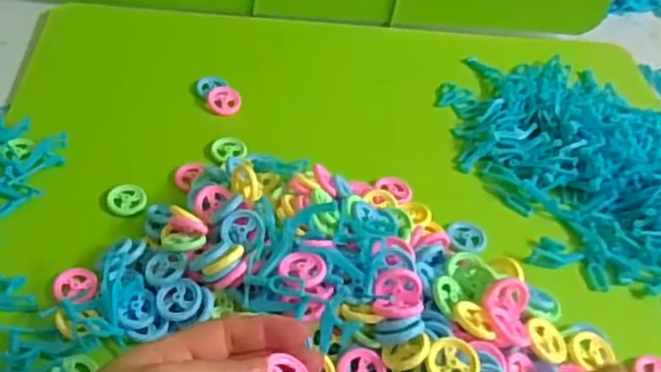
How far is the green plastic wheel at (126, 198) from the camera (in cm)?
53.1
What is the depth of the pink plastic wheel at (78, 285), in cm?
47.0
